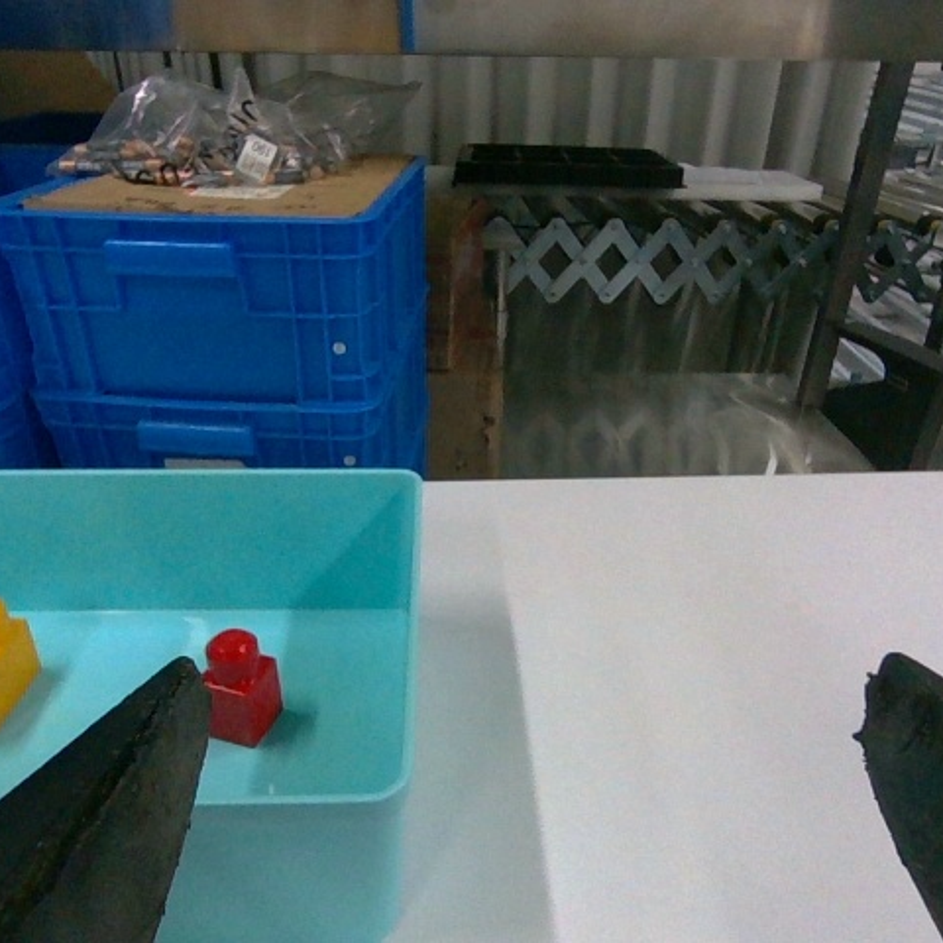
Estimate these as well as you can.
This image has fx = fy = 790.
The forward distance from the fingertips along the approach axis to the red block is 21.2 cm.
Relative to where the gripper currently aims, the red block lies 11.9 cm to the left and 21.0 cm down.
